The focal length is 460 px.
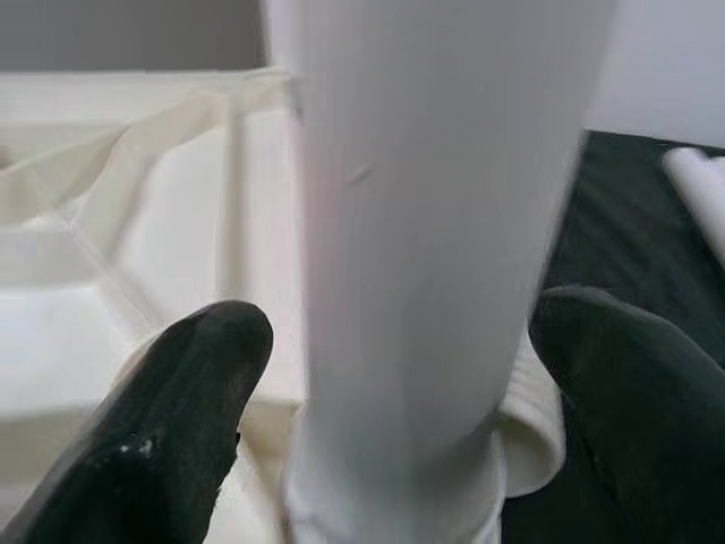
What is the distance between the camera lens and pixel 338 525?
0.087 m

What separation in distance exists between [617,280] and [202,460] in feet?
1.030

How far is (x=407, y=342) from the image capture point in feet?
0.243

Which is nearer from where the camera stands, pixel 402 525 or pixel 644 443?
pixel 644 443

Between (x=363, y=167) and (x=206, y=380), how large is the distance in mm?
39

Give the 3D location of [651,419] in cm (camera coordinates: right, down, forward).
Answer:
(4.1, 2.2, 6.5)

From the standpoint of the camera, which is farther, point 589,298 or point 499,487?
point 499,487

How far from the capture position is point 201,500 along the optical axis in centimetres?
6.4

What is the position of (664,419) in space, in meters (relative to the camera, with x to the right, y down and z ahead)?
(0.041, 0.022, 0.063)

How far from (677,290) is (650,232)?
83mm

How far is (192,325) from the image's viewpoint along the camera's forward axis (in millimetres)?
80

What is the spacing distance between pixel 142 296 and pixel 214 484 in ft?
0.659

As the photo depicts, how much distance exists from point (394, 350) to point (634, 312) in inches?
1.61

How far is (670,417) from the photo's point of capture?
0.205ft

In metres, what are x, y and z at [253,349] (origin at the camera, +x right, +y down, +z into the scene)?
(-0.021, 0.016, 0.087)

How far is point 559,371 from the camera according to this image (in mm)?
82

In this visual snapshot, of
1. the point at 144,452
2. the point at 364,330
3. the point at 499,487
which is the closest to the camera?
the point at 144,452

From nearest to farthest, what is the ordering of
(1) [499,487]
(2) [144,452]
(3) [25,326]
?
(2) [144,452]
(1) [499,487]
(3) [25,326]

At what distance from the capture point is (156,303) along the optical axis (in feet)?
0.790

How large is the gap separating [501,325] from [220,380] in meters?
0.048

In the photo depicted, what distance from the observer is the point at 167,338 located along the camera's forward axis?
76mm

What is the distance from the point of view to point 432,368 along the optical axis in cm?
7.6

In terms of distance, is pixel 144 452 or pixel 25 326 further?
pixel 25 326
